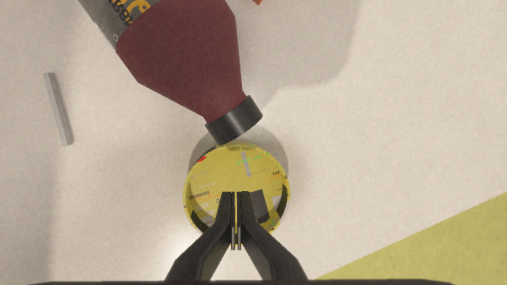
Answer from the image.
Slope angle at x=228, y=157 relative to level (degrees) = 0
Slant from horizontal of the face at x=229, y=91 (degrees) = 37
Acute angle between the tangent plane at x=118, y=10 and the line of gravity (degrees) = 62
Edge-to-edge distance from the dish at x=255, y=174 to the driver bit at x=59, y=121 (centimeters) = 8
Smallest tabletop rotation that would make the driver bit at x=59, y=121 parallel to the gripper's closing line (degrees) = 81
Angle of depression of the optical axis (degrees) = 76
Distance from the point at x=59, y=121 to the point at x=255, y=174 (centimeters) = 13
